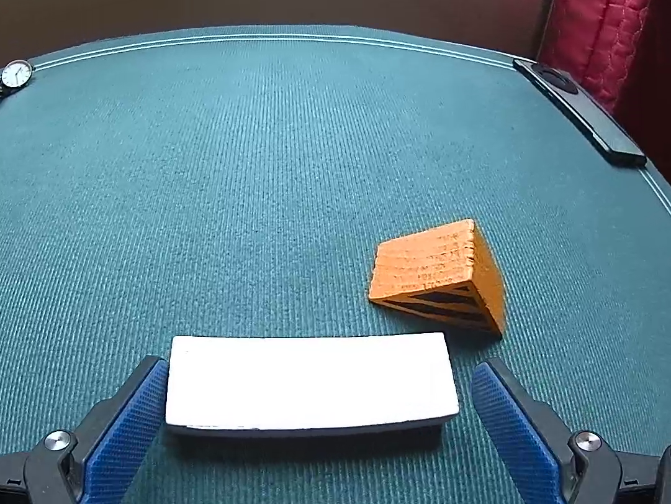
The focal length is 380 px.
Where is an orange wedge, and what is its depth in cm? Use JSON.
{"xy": [434, 273], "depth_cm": 13.2}
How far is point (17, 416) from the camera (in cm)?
9.9
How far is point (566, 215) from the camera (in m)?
0.194
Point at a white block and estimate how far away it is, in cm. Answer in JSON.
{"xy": [310, 381], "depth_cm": 10.9}
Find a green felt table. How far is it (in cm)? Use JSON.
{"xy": [258, 177], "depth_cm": 18.2}
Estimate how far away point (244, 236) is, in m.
0.160
